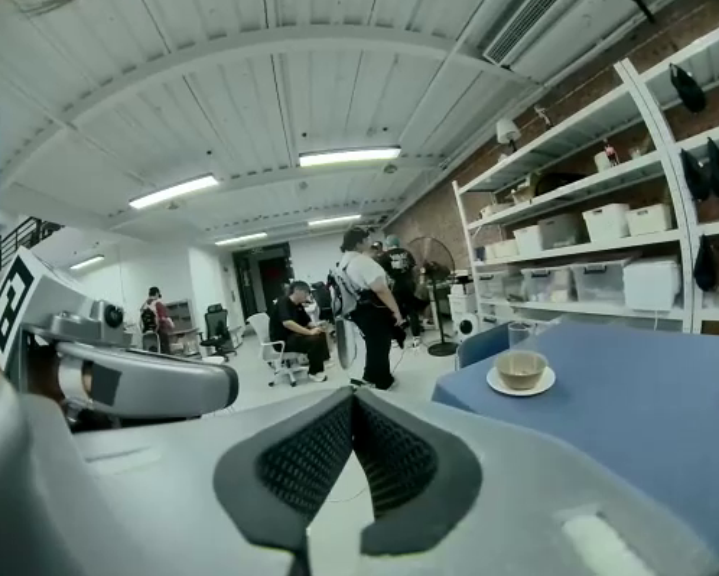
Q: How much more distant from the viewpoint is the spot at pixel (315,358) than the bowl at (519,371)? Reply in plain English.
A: Compared with the bowl at (519,371), the spot at pixel (315,358) is farther from the lens by 1.99 meters.
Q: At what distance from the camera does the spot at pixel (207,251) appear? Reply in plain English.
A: The range from the camera to the spot at pixel (207,251) is 4.30 meters.
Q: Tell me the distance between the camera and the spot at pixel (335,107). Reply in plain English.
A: The distance from the camera to the spot at pixel (335,107) comes out to 1.80 meters.
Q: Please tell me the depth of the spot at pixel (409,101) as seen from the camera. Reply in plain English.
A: From where the picture was taken, the spot at pixel (409,101) is about 1.84 meters away.
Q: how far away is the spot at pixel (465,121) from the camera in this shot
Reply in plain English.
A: The image puts the spot at pixel (465,121) at a depth of 2.24 meters.
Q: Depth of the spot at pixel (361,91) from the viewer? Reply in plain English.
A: In camera coordinates, the spot at pixel (361,91) has a depth of 1.64 meters.
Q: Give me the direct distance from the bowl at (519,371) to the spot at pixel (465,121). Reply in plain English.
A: The 3D distance between the bowl at (519,371) and the spot at pixel (465,121) comes to 3.16 meters.
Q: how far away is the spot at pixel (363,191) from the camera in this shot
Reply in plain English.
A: Measured from the camera, the spot at pixel (363,191) is 4.18 meters away.
